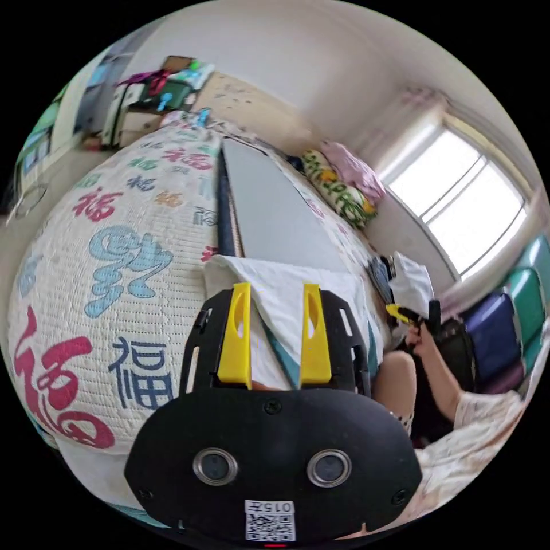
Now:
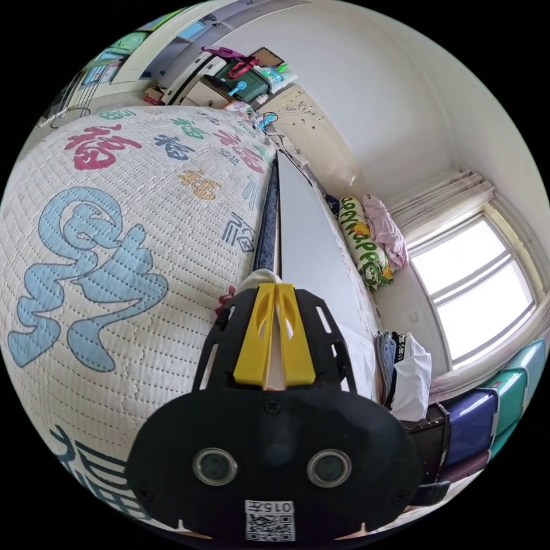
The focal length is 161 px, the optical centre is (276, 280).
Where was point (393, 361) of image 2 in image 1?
[387, 281]
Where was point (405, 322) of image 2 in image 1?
[400, 247]
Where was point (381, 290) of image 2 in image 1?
[369, 225]
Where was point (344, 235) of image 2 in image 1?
[315, 186]
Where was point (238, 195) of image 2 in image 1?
[196, 194]
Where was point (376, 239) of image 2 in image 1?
[344, 179]
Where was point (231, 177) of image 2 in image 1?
[187, 184]
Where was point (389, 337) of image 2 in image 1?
[379, 262]
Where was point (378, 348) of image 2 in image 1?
[372, 274]
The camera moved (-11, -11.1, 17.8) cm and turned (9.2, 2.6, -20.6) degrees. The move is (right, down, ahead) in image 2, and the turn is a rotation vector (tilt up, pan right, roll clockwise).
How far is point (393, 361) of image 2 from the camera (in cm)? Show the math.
In image 1: (387, 281)
Lens distortion: too large to triangulate
Depth ≈ 86.8 cm
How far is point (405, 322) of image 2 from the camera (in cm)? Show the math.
In image 1: (400, 247)
Lens distortion: too large to triangulate
Depth ≈ 175.1 cm
